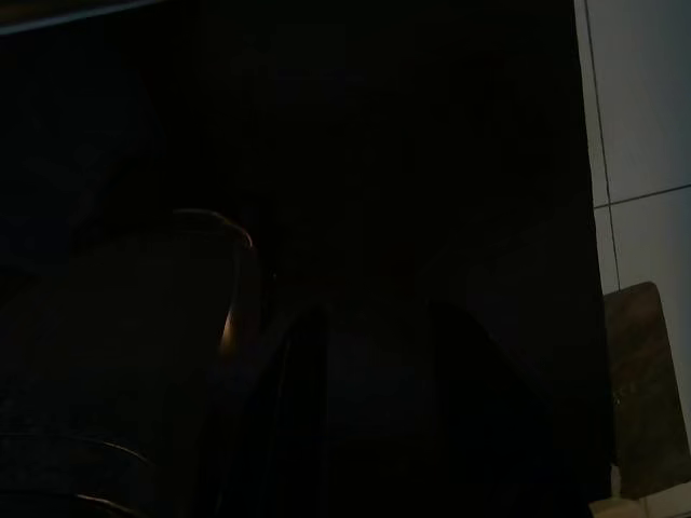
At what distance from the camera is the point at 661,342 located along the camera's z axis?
2.692ft

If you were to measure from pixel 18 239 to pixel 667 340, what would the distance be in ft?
3.694

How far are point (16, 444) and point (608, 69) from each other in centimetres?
86.8

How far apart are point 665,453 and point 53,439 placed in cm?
109.8

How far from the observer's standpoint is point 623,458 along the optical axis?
2.698ft

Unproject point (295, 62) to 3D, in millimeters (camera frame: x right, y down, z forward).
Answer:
(-68, -259, 607)

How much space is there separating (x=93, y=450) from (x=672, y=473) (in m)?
1.122

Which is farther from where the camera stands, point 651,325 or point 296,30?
point 651,325

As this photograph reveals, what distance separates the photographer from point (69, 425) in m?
0.098

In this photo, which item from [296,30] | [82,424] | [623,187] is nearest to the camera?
[82,424]

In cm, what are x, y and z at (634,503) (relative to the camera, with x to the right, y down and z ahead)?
(57.8, 51.5, 84.0)

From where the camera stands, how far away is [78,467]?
0.302ft

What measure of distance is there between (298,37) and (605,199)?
1.931 ft

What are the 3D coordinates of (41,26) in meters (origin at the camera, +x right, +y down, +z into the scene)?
(-0.398, -0.287, 0.569)

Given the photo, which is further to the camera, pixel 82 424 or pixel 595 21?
pixel 595 21

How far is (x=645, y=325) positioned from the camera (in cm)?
81.0

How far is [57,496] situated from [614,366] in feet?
3.063

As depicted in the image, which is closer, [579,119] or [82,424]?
[82,424]

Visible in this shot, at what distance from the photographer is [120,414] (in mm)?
105

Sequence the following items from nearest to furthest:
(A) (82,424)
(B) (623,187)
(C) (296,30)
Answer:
(A) (82,424)
(C) (296,30)
(B) (623,187)

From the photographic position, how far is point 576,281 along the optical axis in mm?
747

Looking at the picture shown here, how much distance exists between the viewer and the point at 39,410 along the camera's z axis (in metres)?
0.098

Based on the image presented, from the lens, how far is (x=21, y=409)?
97 mm
